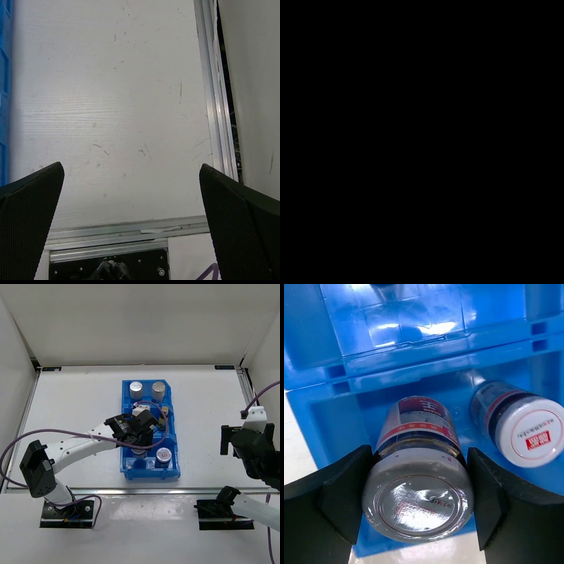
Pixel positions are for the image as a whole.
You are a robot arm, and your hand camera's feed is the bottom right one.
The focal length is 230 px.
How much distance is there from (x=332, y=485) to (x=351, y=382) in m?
0.081

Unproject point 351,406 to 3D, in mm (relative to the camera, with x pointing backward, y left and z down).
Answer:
(-238, 75, -18)

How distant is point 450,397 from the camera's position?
0.272m

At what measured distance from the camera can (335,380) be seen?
0.150 meters

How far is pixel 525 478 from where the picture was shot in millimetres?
246

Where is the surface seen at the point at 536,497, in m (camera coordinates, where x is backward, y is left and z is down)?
(-0.067, -0.034, 0.022)

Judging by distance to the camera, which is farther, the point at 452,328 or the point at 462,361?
the point at 452,328

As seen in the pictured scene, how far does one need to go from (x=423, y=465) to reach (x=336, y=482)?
37 mm

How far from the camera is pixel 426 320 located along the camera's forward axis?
24.1 cm

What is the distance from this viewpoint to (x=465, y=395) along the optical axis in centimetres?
27.2

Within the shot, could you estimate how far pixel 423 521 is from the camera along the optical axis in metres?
0.110

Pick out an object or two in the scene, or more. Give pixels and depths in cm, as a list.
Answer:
- short silver-lidded jar [417,501]: 10.6 cm
- blue bin [310,406]: 15.5 cm

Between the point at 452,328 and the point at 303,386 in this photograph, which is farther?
the point at 452,328

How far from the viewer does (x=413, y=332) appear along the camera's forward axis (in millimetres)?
243

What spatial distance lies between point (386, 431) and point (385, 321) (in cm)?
15.0

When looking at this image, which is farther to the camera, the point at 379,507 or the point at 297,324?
the point at 297,324

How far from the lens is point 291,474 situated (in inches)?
11.50

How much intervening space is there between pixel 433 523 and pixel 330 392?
0.343ft
